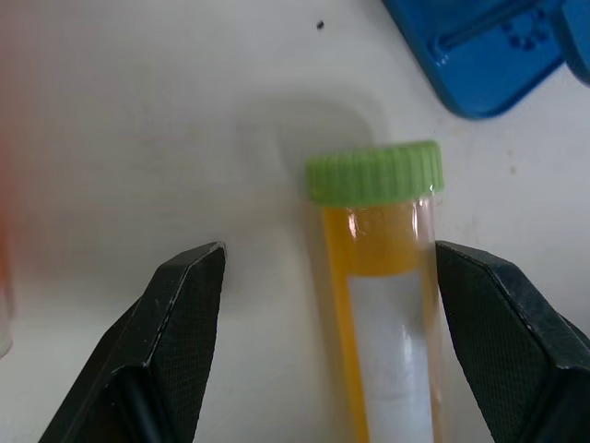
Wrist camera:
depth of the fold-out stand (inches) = not visible
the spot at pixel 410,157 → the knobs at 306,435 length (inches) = can't see any knobs
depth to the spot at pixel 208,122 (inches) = 3.8
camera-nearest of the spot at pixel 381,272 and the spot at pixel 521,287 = spot at pixel 521,287
